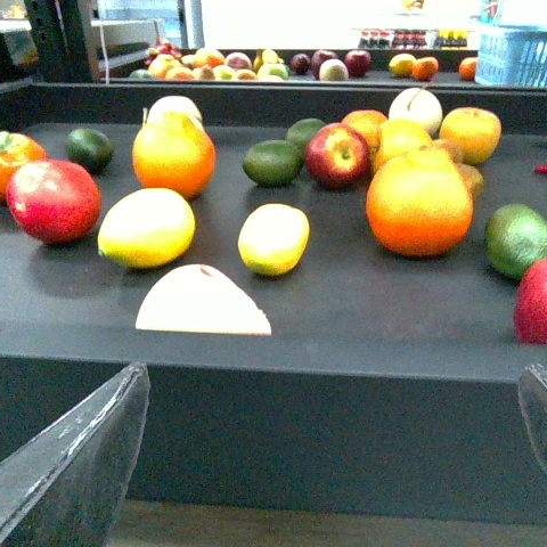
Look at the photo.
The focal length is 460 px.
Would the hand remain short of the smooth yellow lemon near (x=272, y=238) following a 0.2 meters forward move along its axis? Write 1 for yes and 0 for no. 1
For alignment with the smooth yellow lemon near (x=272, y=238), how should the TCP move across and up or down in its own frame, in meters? 0.026 meters to the left; 0.093 meters down.
